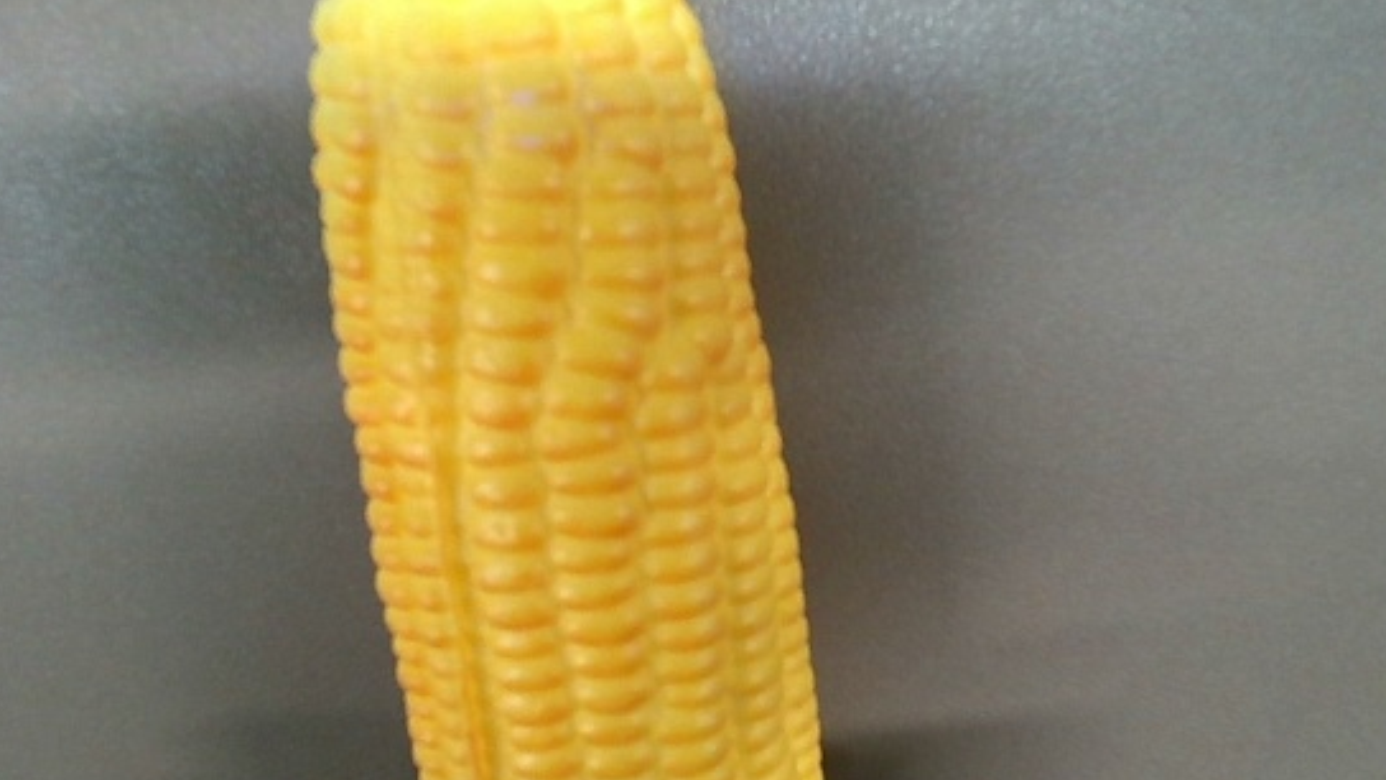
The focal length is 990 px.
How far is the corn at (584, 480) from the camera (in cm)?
10.2
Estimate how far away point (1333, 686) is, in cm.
14.4
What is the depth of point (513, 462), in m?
0.093
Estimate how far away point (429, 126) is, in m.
0.086
